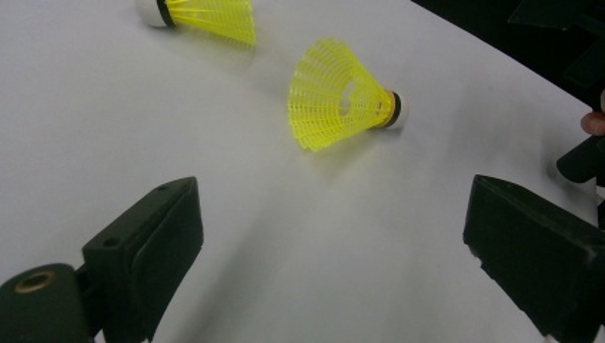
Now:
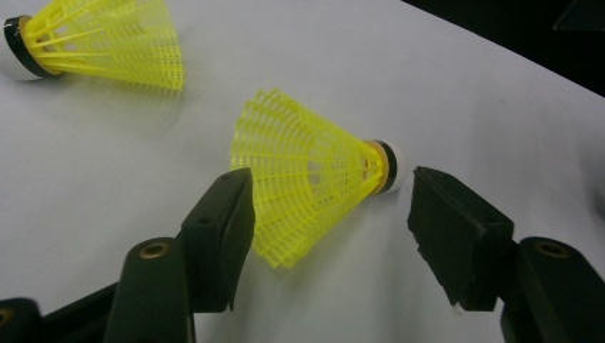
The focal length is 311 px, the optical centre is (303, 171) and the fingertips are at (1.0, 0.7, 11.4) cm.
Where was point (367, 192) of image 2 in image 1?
[375, 123]
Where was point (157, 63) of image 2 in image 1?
[245, 22]
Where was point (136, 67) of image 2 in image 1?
[227, 23]
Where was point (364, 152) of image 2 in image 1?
[381, 97]
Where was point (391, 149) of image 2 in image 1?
[399, 98]
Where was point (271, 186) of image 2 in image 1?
[314, 113]
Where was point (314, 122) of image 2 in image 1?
[351, 68]
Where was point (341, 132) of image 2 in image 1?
[367, 77]
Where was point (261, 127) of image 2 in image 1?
[313, 69]
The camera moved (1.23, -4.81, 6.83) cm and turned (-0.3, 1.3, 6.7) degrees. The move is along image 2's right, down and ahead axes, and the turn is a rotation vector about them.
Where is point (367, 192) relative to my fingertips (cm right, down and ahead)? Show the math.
Same point in image 1: (375, 123)
Lens distortion: small
Corrected for the turn = (375, 123) rotated by (0.3, -1.3, -6.7) degrees = (362, 114)
Disparity in y = 114 - 192 = -78 px
Pixels from centre = 114 - 171 = -57 px
Depth = (focal length * move down - pixels from centre * move ahead) / disparity = (311 * (-4.81) - (-57) * 6.83) / (-78) = (-1495.91 - (-389.31)) / (-78) = -1106.6 / (-78) = 14.2 cm
Right of the camera = (x - centre x) * depth / focal length = (367 - 303) * 14.2 / 311 = 2.9 cm
Down from the camera = (y - centre y) * depth / focal length = (192 - 171) * 14.2 / 311 = 1.0 cm
From the fingertips = (right, down, depth) - fingertips = (2.9, 1.0, 14.2) - (1.0, 0.7, 11.4) = (1.9, 0.3, 2.8) cm
Would the fingertips close on that exact spot? no
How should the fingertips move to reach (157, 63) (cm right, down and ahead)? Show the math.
Same point in image 1: (245, 22)
Lens distortion: small
Corrected for the turn = (245, 22) rotated by (0.3, -1.3, -6.7) degrees = (220, 27)
Disparity in x = 220 - 157 = 63 px
Pixels from centre = 220 - 303 = -83 px
Depth = (focal length * move right - pixels from centre * move ahead) / disparity = (311 * 1.23 - (-83) * 6.83) / 63 = (382.53 - (-566.89)) / 63 = 949.42 / 63 = 15.1 cm
Right of the camera = (x - centre x) * depth / focal length = (157 - 303) * 15.1 / 311 = -7.1 cm
Down from the camera = (y - centre y) * depth / focal length = (63 - 171) * 15.1 / 311 = -5.2 cm
From the fingertips = (right, down, depth) - fingertips = (-7.1, -5.2, 15.1) - (1.0, 0.7, 11.4) = (-8.1, -5.9, 3.7) cm
Would the fingertips close on that exact spot? no
